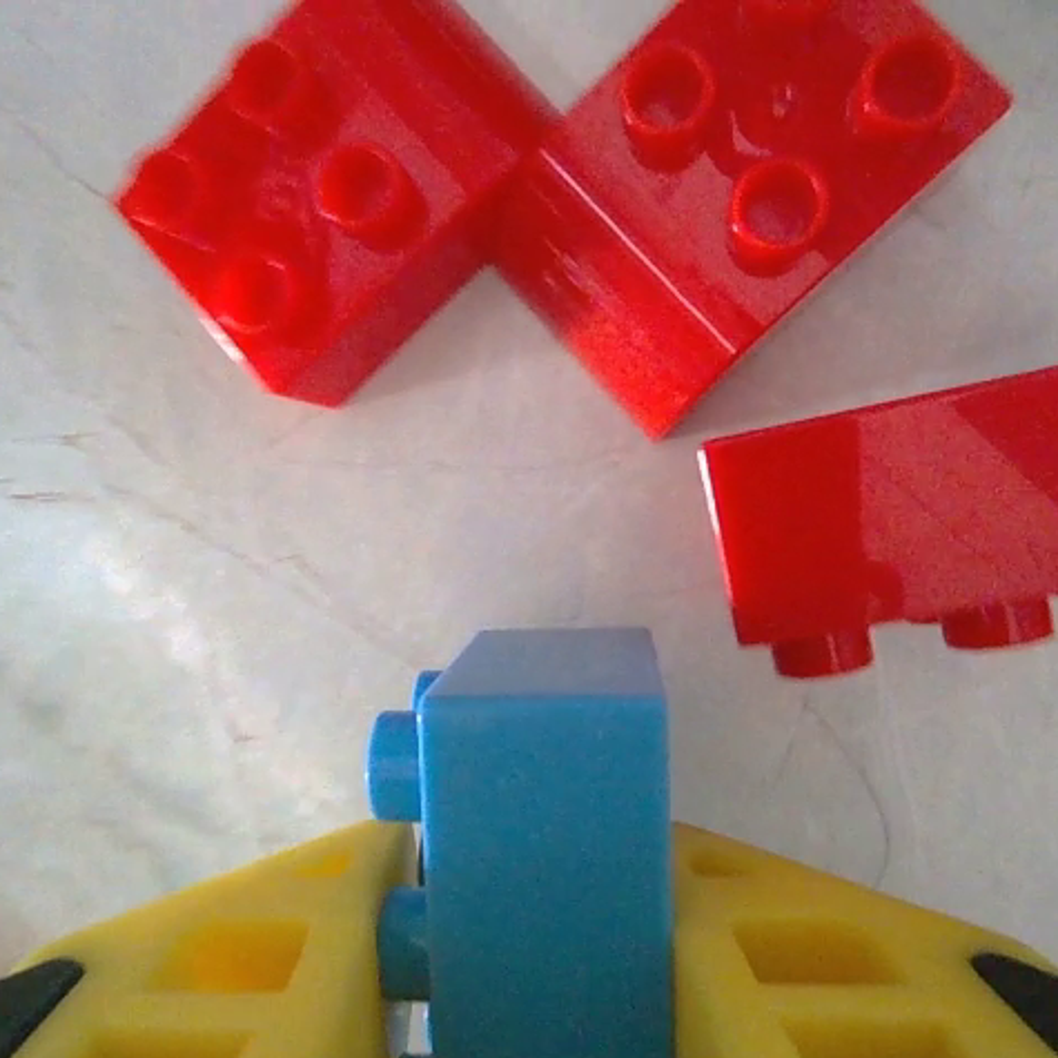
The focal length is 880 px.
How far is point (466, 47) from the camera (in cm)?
9.9
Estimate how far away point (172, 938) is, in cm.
6.7
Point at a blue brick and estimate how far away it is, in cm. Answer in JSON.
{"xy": [540, 847], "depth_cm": 6.5}
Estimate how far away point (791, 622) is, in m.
0.078
